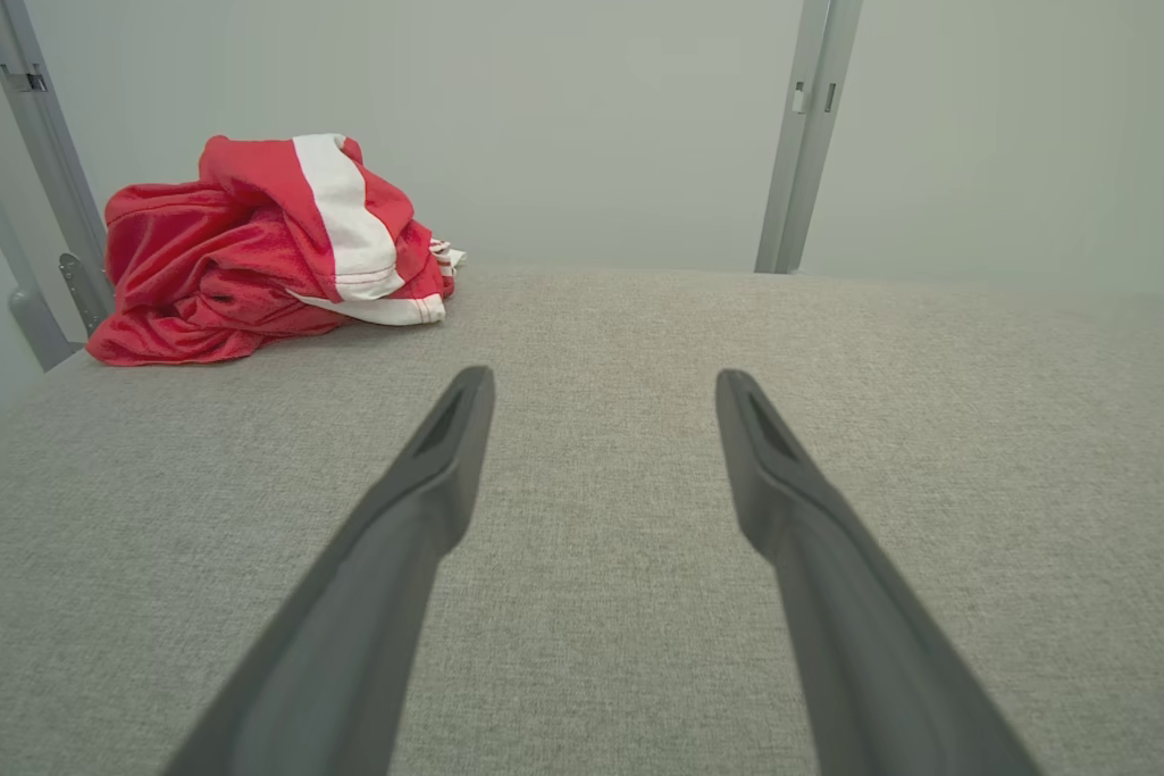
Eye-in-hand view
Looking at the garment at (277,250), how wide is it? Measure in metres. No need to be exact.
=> 0.13m.
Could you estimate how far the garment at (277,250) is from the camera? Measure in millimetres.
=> 328mm.
